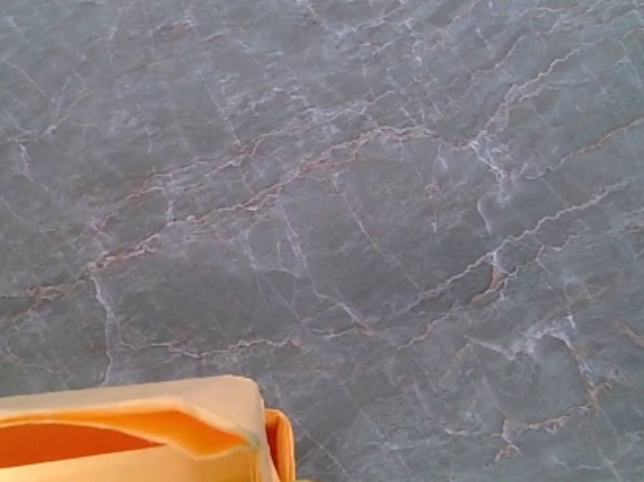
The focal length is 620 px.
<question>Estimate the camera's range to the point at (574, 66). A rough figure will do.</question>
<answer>25 centimeters</answer>
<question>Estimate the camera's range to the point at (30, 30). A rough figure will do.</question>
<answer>25 centimeters</answer>
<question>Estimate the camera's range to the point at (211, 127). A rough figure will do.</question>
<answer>23 centimeters</answer>
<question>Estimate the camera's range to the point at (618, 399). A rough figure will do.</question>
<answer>20 centimeters</answer>
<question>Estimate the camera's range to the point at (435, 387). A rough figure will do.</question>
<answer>20 centimeters</answer>
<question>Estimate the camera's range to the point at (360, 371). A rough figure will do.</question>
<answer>20 centimeters</answer>
